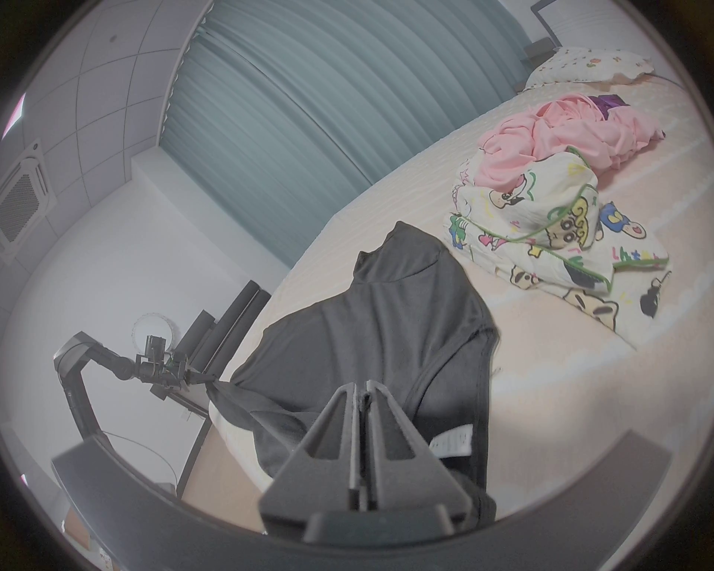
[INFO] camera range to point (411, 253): 12 in
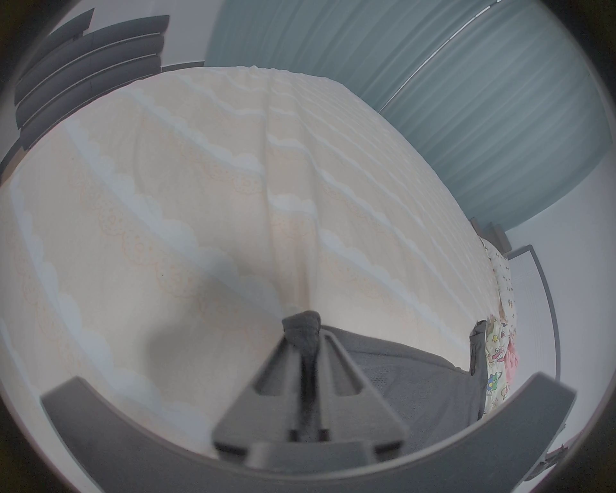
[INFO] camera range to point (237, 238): 4 in
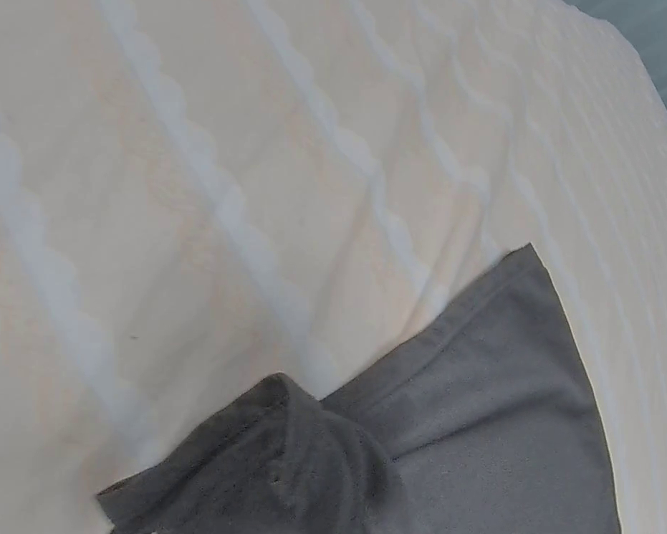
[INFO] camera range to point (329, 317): 7 in
